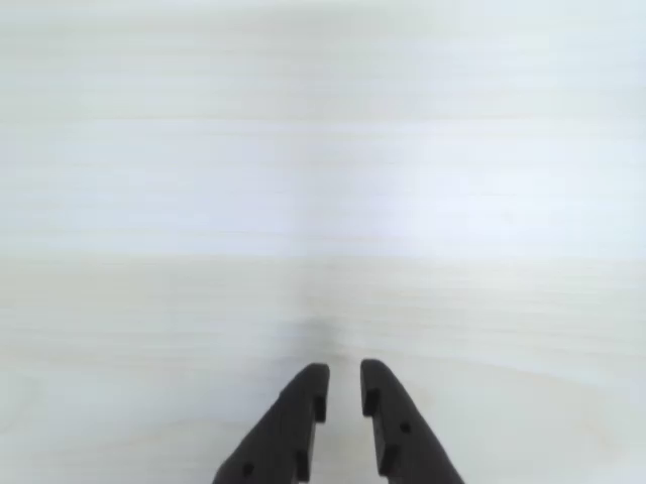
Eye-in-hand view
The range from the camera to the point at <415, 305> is 14.4 cm.
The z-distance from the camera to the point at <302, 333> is 14.8 cm.
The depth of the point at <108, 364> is 15.5 cm.
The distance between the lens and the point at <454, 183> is 14.3 cm.
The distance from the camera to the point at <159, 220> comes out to 15.3 cm.
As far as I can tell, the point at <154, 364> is 15.3 cm from the camera.
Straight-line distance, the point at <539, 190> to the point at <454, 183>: 3.3 cm.
